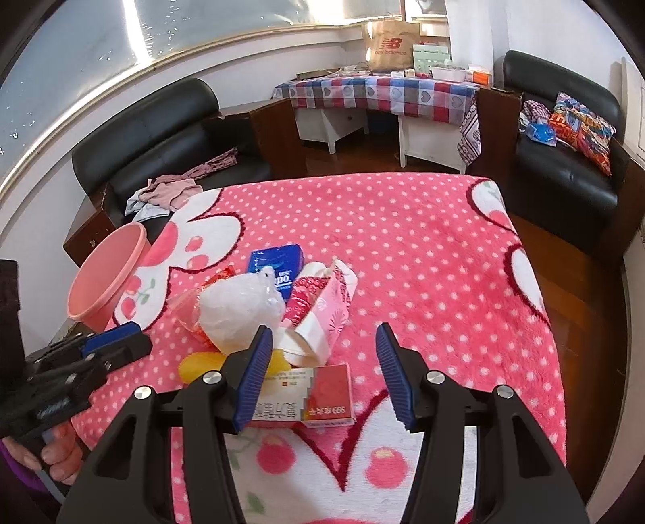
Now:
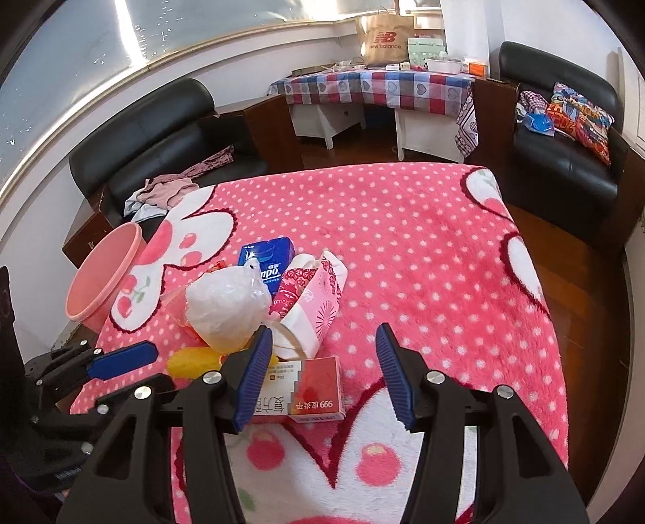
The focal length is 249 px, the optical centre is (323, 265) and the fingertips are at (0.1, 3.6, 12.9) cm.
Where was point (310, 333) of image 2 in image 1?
[322, 341]
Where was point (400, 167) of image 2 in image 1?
[407, 177]
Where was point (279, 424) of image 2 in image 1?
[290, 429]
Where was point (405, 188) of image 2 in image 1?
[413, 198]
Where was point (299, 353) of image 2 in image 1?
[312, 360]
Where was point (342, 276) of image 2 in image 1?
[352, 285]
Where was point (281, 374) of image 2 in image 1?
[294, 380]
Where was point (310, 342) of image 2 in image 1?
[322, 349]
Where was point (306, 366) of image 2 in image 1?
[318, 373]
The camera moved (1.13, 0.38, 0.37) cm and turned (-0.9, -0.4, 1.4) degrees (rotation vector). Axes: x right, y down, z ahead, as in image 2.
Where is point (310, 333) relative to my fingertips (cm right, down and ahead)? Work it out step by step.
Match in image 1: (322, 341)
Lens distortion: small
Corrected for the turn = (322, 341) rotated by (0.9, 0.4, -1.4) degrees = (326, 337)
Parallax in x = 326 − 310 = 16 px
Pixels from centre = 326 − 323 = 3 px
Depth = (focal length × move right − pixels from centre × move ahead) ÷ parallax = (249 × 1.13 − 3 × 0.37) ÷ 16 = (281.37 − 1.11) ÷ 16 = 280.26 ÷ 16 = 17.5 cm
Right of the camera = (x − centre x) × depth ÷ focal length = (310 − 323) × 17.5 ÷ 249 = -0.9 cm
Down from the camera = (y − centre y) × depth ÷ focal length = (333 − 265) × 17.5 ÷ 249 = 4.8 cm
From the fingertips = (right, down, depth) − fingertips = (-0.9, 4.8, 17.5) − (0.1, 3.6, 12.9) = (-1.0, 1.2, 4.6) cm
Would the fingertips close on that exact spot? no
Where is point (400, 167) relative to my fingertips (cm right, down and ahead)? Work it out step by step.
Match in image 1: (407, 177)
Lens distortion: small
Corrected for the turn = (407, 177) rotated by (0.9, 0.4, -1.4) degrees = (407, 170)
Parallax in x = 407 − 400 = 7 px, too small to triangulate
Estimated depth ≈ 30.7 cm
Right of the camera ≈ 10.4 cm
Down from the camera ≈ -13.3 cm
From the fingertips = (right, down, depth) − fingertips = (10.4, -13.3, 30.7) − (0.1, 3.6, 12.9) = (10.3, -16.9, 17.8) cm
Would the fingertips close on that exact spot? no
